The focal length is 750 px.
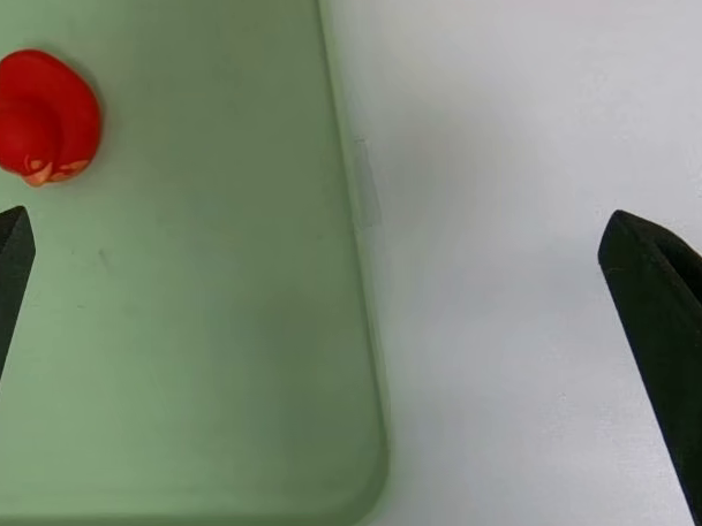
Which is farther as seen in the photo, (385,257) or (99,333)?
(99,333)

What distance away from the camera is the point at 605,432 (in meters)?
0.26

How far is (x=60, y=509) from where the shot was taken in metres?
0.31

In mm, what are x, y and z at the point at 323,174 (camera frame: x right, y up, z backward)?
(-11, 32, -275)

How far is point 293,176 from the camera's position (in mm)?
277

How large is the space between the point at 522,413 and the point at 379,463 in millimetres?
54

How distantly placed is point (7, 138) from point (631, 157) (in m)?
0.21

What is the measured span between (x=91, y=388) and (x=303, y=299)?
0.331 ft

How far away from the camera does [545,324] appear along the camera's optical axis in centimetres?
26.3

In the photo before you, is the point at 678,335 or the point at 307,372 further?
the point at 307,372

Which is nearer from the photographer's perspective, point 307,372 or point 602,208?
point 602,208

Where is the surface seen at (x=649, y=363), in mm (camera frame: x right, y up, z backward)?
(40, -14, -106)

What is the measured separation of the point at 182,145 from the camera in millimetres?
286

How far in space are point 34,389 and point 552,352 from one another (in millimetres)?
210

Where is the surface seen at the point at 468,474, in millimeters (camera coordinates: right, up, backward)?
(41, -75, -272)

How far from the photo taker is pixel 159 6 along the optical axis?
28.4cm

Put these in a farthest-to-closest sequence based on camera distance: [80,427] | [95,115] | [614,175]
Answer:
[80,427] → [95,115] → [614,175]

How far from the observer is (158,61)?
28.6 centimetres

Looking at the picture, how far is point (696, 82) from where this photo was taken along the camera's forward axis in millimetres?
249

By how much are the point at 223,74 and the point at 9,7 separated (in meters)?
0.10

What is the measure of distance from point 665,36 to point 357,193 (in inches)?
4.28

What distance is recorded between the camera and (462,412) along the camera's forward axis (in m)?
0.27

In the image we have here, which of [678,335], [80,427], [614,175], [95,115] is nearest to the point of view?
[678,335]
